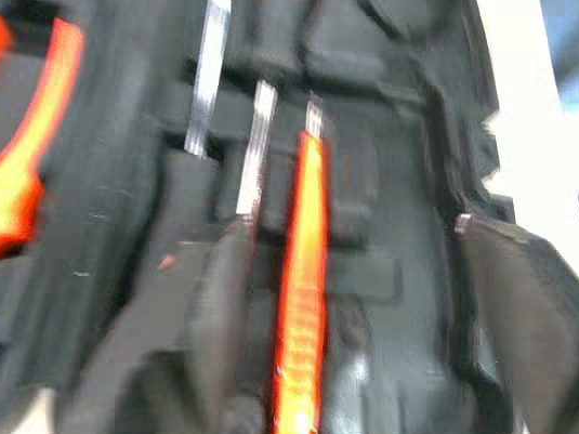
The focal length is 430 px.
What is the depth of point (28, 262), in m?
0.122
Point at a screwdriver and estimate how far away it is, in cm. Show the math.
Location: (302, 299)
Opposite edges: (284, 273), (324, 275)
Apparent size = sqrt((324 - 284)^2 + (275 - 273)^2) = 40 px
Physical size ≈ 1.3 cm
Distance from the camera = focal length * physical size / apparent size = 430 * 1.3 / 40 = 14.0 cm
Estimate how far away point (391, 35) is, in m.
0.196
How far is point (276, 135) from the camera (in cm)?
16.0
